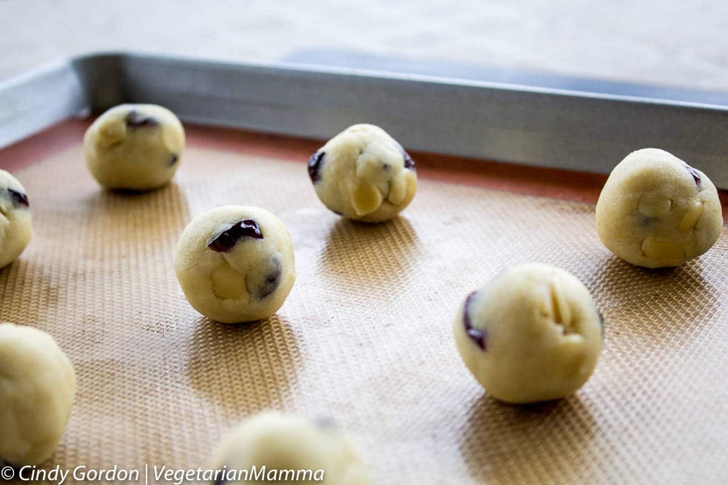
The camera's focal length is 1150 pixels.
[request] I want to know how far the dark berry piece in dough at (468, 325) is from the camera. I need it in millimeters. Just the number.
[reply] 287
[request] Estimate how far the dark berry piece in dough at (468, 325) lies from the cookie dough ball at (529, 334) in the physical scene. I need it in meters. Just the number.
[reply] 0.018
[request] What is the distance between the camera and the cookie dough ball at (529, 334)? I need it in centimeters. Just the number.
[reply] 27.6
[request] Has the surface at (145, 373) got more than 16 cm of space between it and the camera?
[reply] yes
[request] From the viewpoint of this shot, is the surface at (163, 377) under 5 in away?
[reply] no
